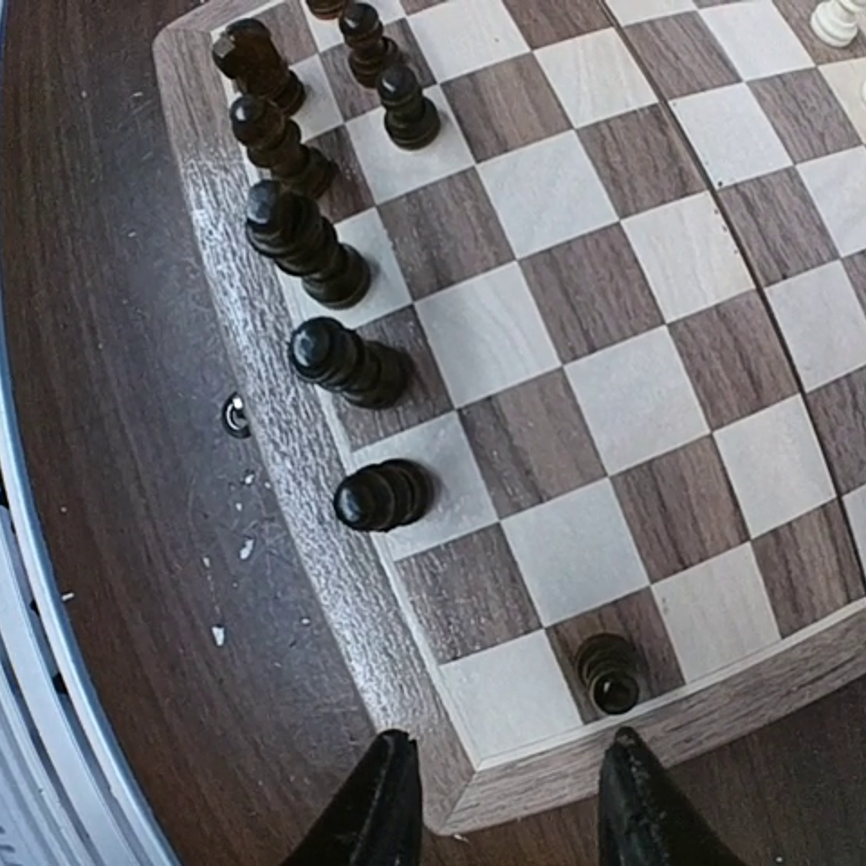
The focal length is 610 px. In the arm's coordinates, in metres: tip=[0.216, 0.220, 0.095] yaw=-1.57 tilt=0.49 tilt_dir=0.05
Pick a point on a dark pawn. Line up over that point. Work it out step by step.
Dark pawn: pixel (410, 112)
Spot straight below the gripper: (513, 655)
Error right in the picture ~ -0.023 m
Error up in the picture ~ 0.140 m
Picture right, in the arm's axes = (cos(yaw), sin(yaw)) = (cos(-1.57), sin(-1.57)) = (0.001, -1.000)
Picture up, in the arm's axes = (-sin(yaw), cos(yaw)) = (1.000, 0.001)
Move = error right * picture right + error up * picture up = -0.023 * (0.001, -1.000) + 0.140 * (1.000, 0.001) = (0.140, 0.023) m
New position = tip + move = (0.216, 0.220) + (0.140, 0.023) = (0.356, 0.243) m
Distance to move = sqrt(0.140**2 + 0.023**2) = 0.142 m
Already lined up (within 0.02 m)? 0.142 >= 0.02, so no
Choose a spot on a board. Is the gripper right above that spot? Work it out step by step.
Board: pixel (699, 410)
Spot straight below the gripper: (513, 655)
Error right in the picture ~ 0.049 m
Error up in the picture ~ 0.063 m
Picture right, in the arm's axes = (cos(yaw), sin(yaw)) = (cos(-1.57), sin(-1.57)) = (0.001, -1.000)
Picture up, in the arm's axes = (-sin(yaw), cos(yaw)) = (1.000, 0.001)
Move = error right * picture right + error up * picture up = 0.049 * (0.001, -1.000) + 0.063 * (1.000, 0.001) = (0.063, -0.049) m
New position = tip + move = (0.216, 0.220) + (0.063, -0.049) = (0.279, 0.171) m
Distance to move = sqrt(0.063**2 + (-0.049)**2) = 0.080 m
Lined up (within 0.02 m)? 0.080 >= 0.02, so no
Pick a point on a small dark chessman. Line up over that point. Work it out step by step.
Small dark chessman: pixel (246, 55)
Spot straight below the gripper: (513, 655)
Error right in the picture ~ -0.066 m
Error up in the picture ~ 0.156 m
Picture right, in the arm's axes = (cos(yaw), sin(yaw)) = (cos(-1.57), sin(-1.57)) = (0.001, -1.000)
Picture up, in the arm's axes = (-sin(yaw), cos(yaw)) = (1.000, 0.001)
Move = error right * picture right + error up * picture up = -0.066 * (0.001, -1.000) + 0.156 * (1.000, 0.001) = (0.156, 0.066) m
New position = tip + move = (0.216, 0.220) + (0.156, 0.066) = (0.372, 0.286) m
Distance to move = sqrt(0.156**2 + 0.066**2) = 0.169 m
Already lined up (within 0.02 m)? 0.169 >= 0.02, so no
